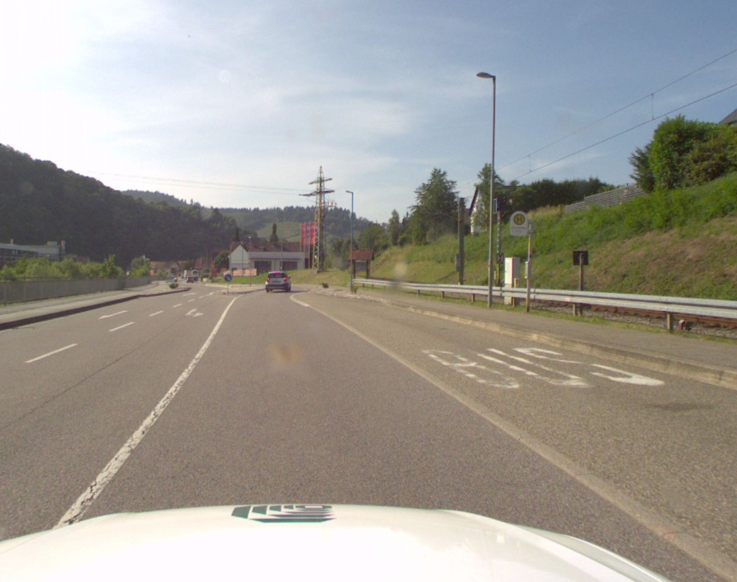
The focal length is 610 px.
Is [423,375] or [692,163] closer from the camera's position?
[423,375]

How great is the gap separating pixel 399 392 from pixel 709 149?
3785cm

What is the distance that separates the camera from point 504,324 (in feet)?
50.4

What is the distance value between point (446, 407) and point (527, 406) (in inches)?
32.9

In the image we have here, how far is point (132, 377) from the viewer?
337 inches

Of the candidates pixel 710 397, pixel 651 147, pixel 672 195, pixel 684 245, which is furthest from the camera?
pixel 651 147

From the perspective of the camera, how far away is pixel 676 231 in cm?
3407

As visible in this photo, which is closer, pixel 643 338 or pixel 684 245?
pixel 643 338

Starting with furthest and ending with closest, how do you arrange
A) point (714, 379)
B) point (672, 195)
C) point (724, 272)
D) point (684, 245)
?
point (672, 195), point (684, 245), point (724, 272), point (714, 379)

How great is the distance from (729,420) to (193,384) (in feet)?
19.8

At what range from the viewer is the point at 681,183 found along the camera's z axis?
1644 inches

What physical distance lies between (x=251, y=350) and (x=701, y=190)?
32371 mm

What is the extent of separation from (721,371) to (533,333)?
5111mm

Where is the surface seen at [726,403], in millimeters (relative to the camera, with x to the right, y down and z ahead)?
(3791, 1197, 7427)

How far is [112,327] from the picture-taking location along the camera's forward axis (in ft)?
54.0

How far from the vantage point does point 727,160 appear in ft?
126

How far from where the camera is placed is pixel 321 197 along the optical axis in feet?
253

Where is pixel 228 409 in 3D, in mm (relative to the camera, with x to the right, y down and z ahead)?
(-1618, 1322, 6751)

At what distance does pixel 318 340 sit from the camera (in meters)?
13.3

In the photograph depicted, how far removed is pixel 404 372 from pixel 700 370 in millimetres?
3852

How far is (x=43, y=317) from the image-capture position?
796 inches

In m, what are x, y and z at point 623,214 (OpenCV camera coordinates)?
(16.08, -4.97, 43.06)

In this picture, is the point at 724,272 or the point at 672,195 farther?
the point at 672,195
